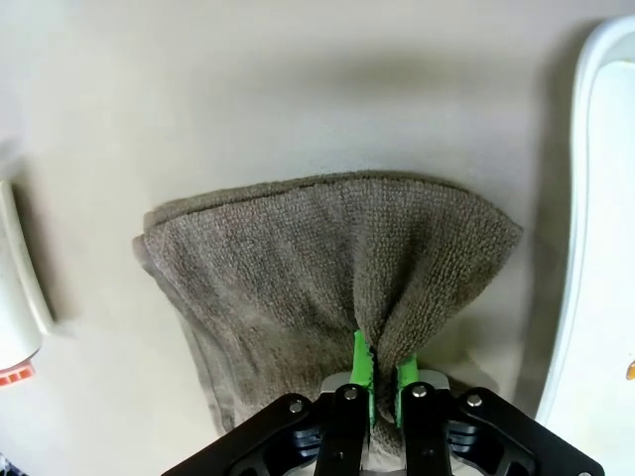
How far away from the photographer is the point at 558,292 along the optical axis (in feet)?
0.429

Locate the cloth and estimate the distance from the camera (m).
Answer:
(298, 257), 0.140 m

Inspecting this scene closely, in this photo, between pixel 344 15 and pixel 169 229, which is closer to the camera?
pixel 344 15

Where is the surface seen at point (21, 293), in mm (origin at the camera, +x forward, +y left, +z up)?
(168, 177, -27)

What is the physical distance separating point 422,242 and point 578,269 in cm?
6.0

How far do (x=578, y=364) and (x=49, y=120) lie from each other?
0.306 m

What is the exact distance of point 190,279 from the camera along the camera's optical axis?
15.3 centimetres

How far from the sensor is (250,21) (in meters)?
0.122

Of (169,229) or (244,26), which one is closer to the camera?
(244,26)

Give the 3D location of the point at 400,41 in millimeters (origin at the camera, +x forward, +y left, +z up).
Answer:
(115, -32, 76)

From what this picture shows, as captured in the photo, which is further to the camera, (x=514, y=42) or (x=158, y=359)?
(x=158, y=359)

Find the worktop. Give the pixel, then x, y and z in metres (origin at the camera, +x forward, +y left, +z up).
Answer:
(248, 79), at (0.130, 0.025, 0.066)

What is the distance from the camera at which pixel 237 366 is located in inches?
6.43

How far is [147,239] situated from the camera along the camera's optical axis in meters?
0.154

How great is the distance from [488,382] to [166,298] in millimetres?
163

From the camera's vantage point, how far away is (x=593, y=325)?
13.1 centimetres

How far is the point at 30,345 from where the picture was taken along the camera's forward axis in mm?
164

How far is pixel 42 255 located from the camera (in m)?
0.185

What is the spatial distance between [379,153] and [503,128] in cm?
4.9
